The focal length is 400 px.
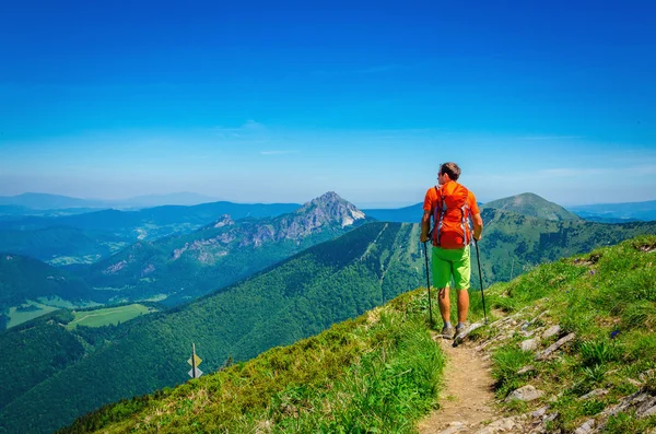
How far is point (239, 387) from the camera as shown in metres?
10.6

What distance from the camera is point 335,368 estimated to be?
8.49 meters

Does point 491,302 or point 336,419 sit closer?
point 336,419

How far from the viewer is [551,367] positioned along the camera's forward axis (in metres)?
6.32

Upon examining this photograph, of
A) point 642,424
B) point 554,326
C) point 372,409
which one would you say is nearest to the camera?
point 642,424

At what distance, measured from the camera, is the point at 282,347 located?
1359 cm

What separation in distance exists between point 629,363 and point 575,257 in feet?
37.1

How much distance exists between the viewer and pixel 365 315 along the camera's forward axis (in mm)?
13539

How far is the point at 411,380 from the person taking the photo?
21.9 feet

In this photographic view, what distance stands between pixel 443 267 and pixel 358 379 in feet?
13.6

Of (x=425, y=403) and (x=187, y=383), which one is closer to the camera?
(x=425, y=403)

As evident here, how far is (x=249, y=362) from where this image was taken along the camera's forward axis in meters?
12.7

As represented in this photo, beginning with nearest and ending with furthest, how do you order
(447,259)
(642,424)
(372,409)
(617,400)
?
1. (642,424)
2. (617,400)
3. (372,409)
4. (447,259)

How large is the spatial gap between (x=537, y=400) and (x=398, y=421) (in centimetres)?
200

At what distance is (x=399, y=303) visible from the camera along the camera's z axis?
1346 centimetres

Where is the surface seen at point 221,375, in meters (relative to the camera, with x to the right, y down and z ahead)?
(-3.25, 4.84, 12.28)

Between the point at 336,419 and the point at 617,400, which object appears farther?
the point at 336,419

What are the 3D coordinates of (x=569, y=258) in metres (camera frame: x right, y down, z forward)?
(9.41, 1.62, 15.71)

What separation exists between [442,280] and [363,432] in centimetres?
519

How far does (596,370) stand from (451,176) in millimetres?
5345

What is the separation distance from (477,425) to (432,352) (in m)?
2.15

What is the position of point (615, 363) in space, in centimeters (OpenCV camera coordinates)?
(395, 202, 554)

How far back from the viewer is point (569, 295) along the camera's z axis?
9.20 meters
